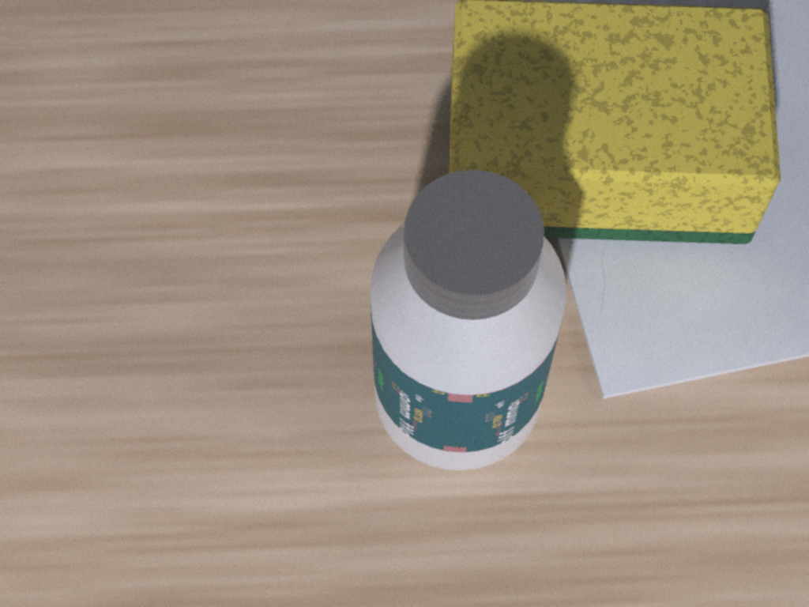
Work out how far the spot at 641,58 is from the camera's viewpoint. Answer in inches.
15.9 inches
Depth of the sponge near 620,114 from the viewer (inches)?
15.6 inches
Estimate the distance that separates the sponge near 620,114 and the bottle near 464,321. Answer in inches.
3.9 inches
What's the spatial distance between the spot at 85,502 and the spot at 575,216 (inches)?
6.0 inches
So how far away from us is the bottle near 464,321 in this picture (inches)?
12.8 inches
between the spot at 422,252 and the spot at 50,241 which is further from camera
The spot at 50,241
